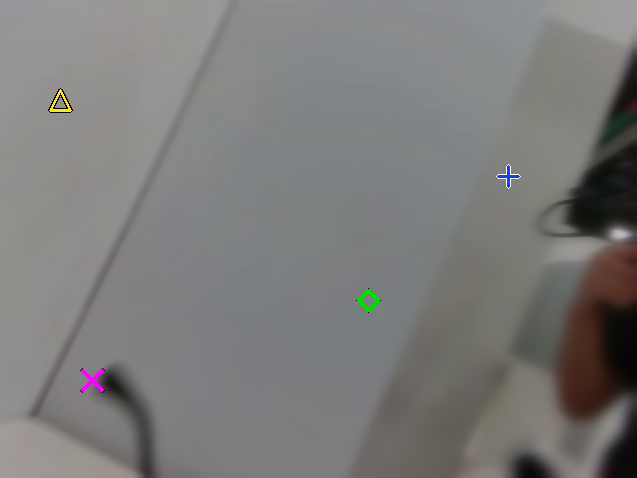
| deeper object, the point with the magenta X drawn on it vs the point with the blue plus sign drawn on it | The point with the blue plus sign drawn on it. |
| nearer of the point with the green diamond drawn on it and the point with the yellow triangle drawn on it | The point with the yellow triangle drawn on it. |
